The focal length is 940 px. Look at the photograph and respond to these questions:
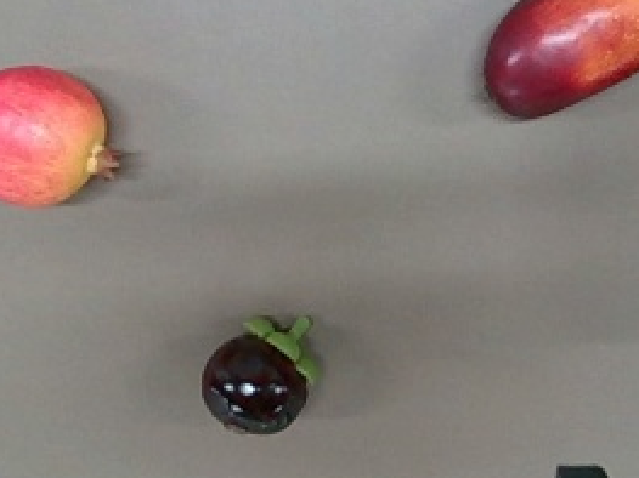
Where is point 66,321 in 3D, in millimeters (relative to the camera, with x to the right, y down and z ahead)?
(-154, 49, 588)

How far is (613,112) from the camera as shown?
0.542 meters

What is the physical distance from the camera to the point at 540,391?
0.593 meters

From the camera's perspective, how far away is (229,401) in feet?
1.781

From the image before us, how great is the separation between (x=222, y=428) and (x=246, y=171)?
0.166m

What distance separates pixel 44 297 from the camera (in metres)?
0.584

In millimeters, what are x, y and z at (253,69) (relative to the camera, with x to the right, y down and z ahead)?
(-38, -99, 539)

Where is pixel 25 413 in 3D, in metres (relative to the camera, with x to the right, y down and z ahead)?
(-0.184, 0.108, 0.608)

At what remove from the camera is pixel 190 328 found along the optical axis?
1.927 ft

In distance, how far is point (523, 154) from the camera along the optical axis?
550 millimetres

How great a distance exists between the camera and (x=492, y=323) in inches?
22.87

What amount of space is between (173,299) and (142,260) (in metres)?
0.031

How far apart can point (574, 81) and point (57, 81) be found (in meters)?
0.274

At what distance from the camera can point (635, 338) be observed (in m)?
0.582

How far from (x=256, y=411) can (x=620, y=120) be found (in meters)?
0.269

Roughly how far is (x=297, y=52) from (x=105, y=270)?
6.96 inches

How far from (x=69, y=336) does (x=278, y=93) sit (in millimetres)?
199

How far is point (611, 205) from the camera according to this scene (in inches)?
21.96
